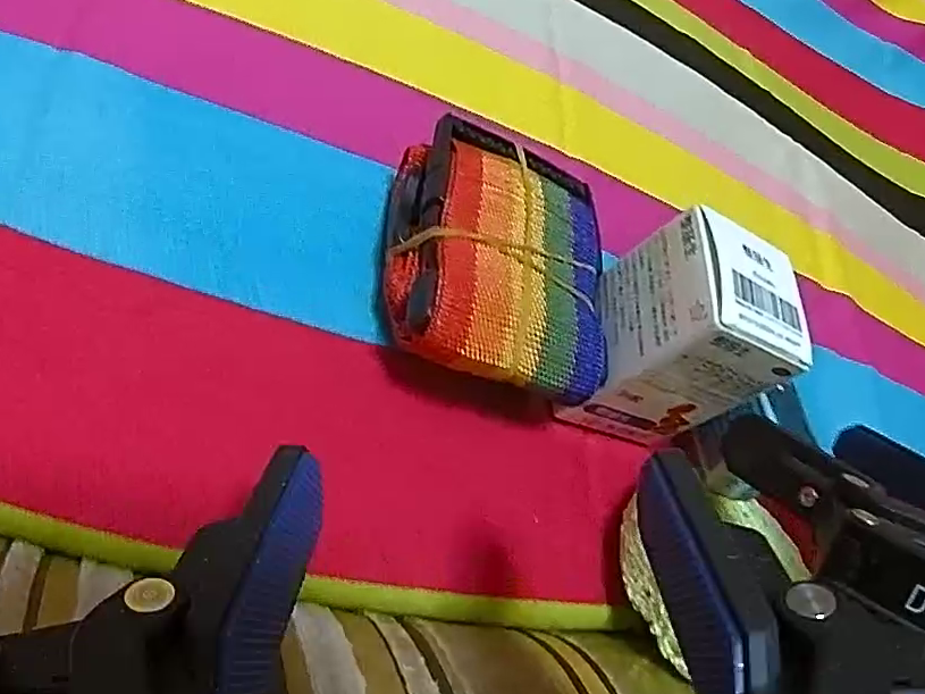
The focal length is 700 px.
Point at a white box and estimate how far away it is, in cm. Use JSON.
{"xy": [698, 322], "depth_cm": 16.0}
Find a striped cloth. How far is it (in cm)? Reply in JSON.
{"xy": [34, 174], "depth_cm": 15.5}
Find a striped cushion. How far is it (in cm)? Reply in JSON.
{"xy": [57, 605], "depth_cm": 10.6}
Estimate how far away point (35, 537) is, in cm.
11.9
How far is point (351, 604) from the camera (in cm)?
14.6
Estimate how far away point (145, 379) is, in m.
0.148
